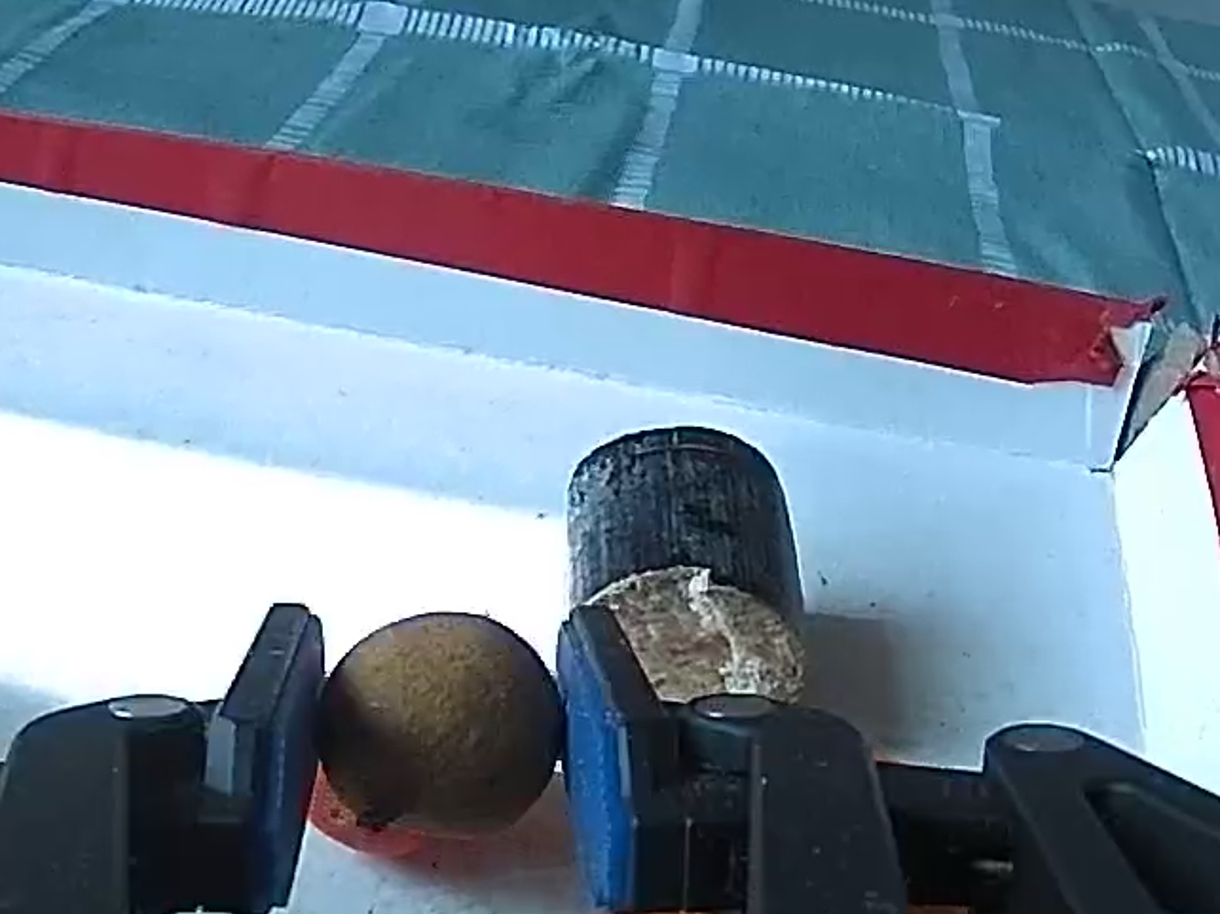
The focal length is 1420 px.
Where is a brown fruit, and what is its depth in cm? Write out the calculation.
Position in the image: (435, 717)
Edges: (440, 613), (440, 831)
Size in pixels = 831 - 613 = 218 px
Actual size ≈ 2.1 cm
Distance from the camera = focal length · actual size / size in pixels = 1420 · 2.1 / 218 = 13.7 cm
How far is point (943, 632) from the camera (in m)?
0.218
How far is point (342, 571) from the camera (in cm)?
22.5
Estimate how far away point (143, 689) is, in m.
0.202
